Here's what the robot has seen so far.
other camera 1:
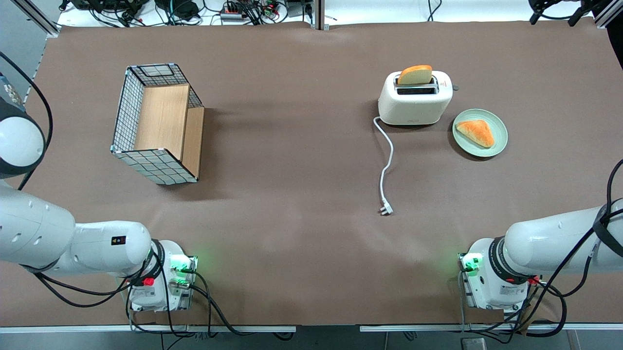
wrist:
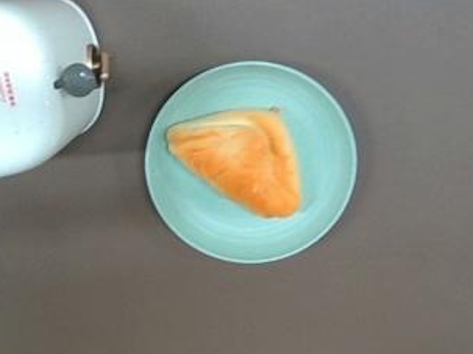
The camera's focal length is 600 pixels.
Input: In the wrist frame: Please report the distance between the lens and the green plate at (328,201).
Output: ~590 mm
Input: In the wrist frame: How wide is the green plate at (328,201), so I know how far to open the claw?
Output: ~203 mm
